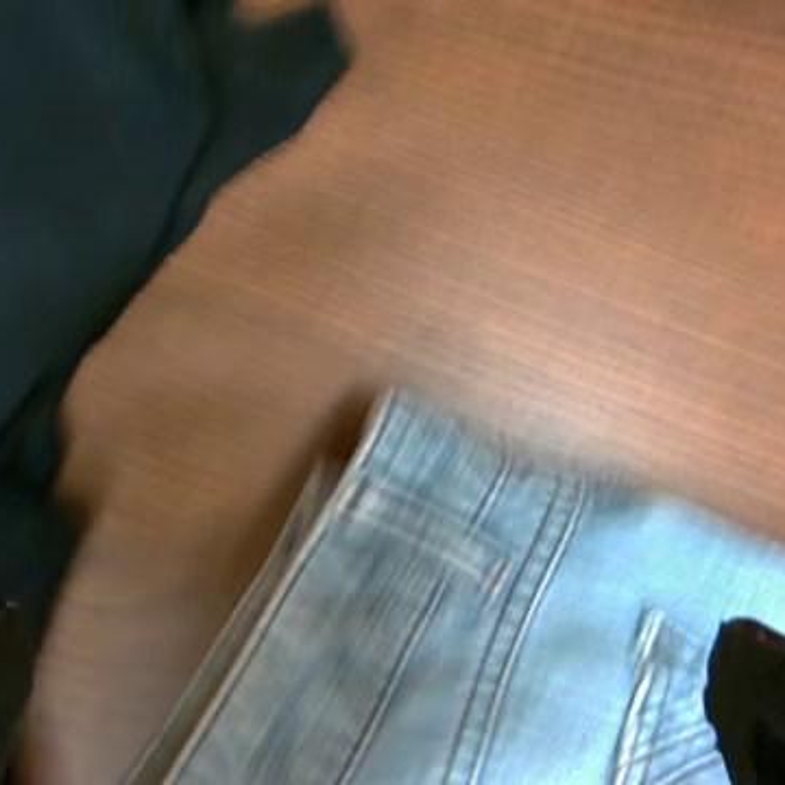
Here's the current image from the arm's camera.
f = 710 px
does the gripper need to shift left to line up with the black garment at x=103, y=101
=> Yes
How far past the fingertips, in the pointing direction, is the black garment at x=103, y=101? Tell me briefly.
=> Approximately 15.0 cm.
